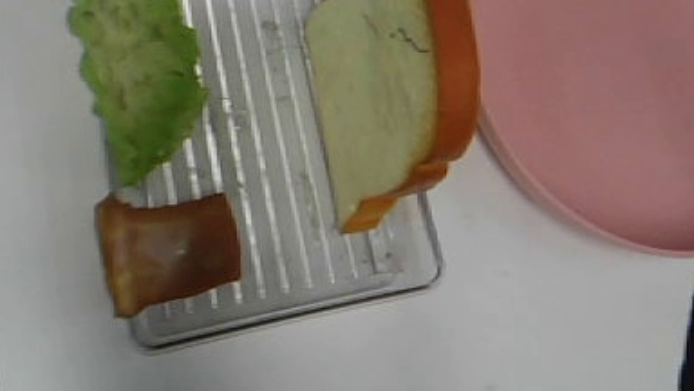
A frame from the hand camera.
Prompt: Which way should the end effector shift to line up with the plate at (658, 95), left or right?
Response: right

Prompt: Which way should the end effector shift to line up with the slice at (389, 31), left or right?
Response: right

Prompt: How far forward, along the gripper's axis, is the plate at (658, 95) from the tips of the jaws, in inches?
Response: about 14.0 inches

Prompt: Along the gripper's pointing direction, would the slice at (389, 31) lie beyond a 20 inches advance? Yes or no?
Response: no

